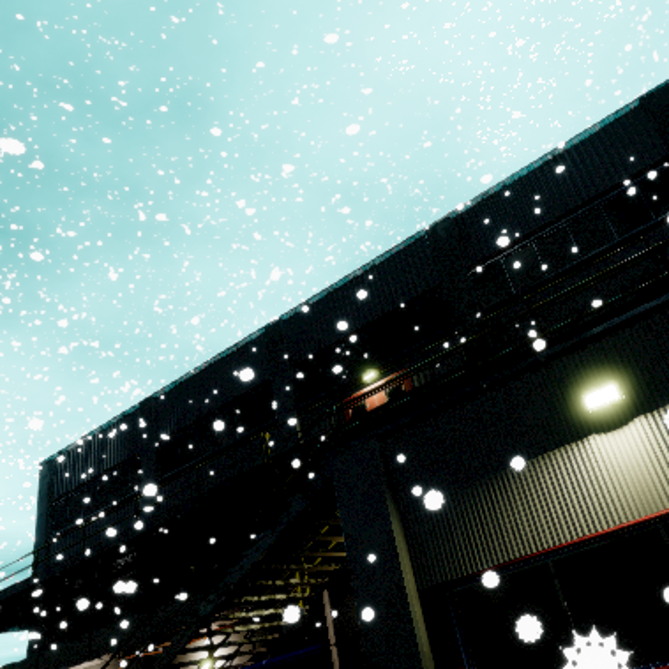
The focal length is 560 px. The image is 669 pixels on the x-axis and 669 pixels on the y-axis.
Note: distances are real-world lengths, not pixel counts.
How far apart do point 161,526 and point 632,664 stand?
16629mm

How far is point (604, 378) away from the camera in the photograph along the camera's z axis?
722 cm

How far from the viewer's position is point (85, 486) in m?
28.9

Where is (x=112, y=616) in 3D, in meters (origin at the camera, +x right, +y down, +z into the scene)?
(-9.01, 11.77, 24.60)

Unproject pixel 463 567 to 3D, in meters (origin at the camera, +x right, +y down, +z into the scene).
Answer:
(1.84, 3.30, 7.65)

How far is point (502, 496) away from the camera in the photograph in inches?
300

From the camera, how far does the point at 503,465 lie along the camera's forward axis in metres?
7.74

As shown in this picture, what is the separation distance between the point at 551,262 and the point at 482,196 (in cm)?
372

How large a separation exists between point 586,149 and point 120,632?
2374cm

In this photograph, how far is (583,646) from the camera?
150 centimetres

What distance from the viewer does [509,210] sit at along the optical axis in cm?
1859

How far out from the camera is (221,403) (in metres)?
24.6

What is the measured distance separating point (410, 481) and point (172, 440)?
63.4 ft

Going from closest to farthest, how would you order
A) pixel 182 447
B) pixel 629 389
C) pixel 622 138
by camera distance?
pixel 629 389 → pixel 622 138 → pixel 182 447

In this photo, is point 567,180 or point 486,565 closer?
point 486,565

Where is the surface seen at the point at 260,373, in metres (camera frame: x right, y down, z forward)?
(-2.86, 1.64, 23.75)

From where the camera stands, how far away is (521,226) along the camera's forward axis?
18092 millimetres

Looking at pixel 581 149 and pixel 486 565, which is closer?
pixel 486 565

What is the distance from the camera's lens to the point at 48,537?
96.1 feet

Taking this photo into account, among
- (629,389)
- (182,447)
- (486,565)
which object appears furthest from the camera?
(182,447)

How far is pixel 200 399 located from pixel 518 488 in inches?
783

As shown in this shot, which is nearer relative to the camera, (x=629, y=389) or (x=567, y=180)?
(x=629, y=389)

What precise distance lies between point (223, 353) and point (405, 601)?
18677mm
